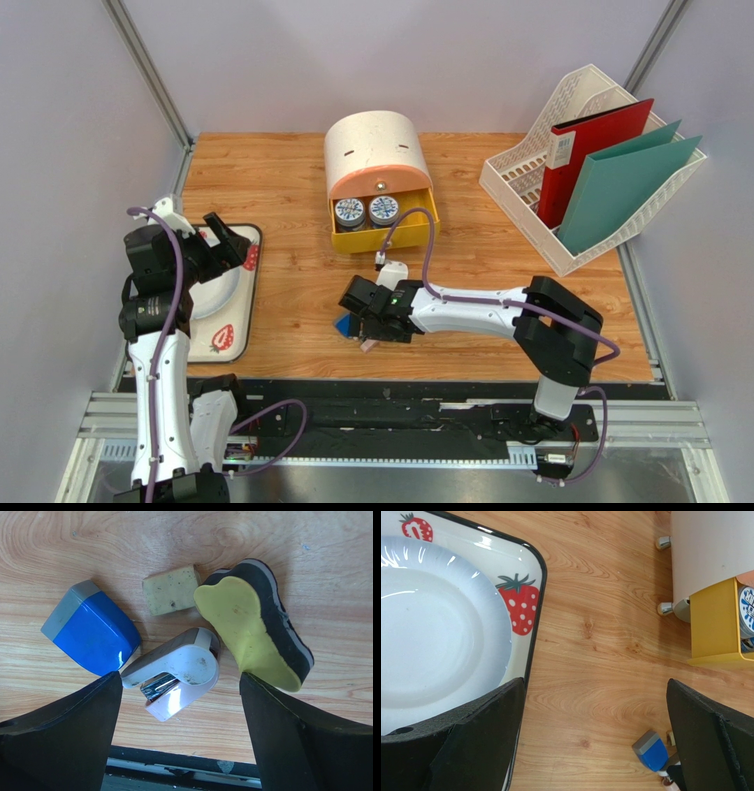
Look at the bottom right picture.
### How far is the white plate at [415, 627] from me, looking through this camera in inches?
~11.1 inches

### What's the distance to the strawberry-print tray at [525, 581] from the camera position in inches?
~13.8 inches

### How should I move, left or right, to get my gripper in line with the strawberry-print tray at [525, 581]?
Left

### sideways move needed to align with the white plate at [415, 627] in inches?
Left 8.1 inches

